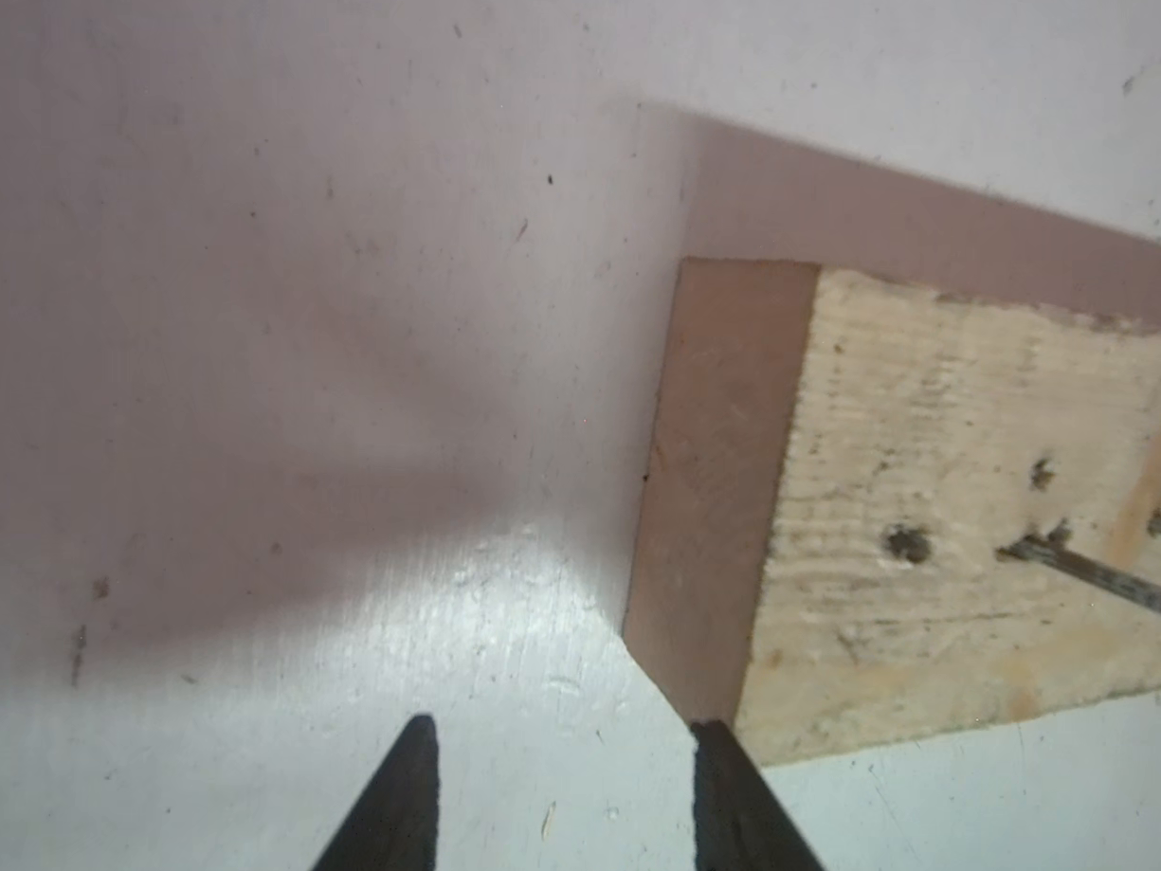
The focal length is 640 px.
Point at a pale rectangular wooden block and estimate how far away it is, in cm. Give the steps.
Location: (957, 422)
Edges: (963, 727), (1041, 309)
Span in the image = √((1041 - 963)² + (727 - 309)²) = 425 px
Actual span ≈ 7.7 cm
Depth = focal length × actual span / span in the image = 640 × 7.7 / 425 = 11.6 cm
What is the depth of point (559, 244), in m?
0.117
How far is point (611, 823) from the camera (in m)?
0.149
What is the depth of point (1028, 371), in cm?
11.3
